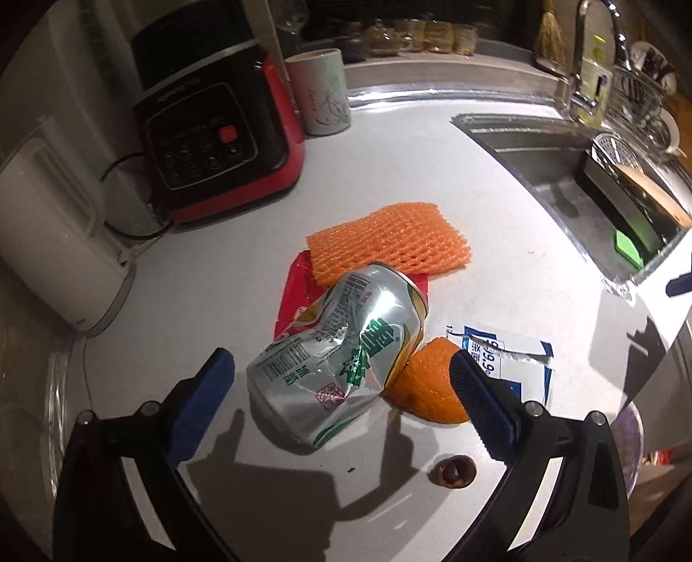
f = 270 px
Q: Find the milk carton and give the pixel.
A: I'd need a view that shows the milk carton, and this one doesn't.
Q: Does this frame include the crushed can?
A: Yep
Q: Seen from the camera, which is farther off, the spot at pixel (473, 480) or the counter near (497, 208)?
A: The counter near (497, 208)
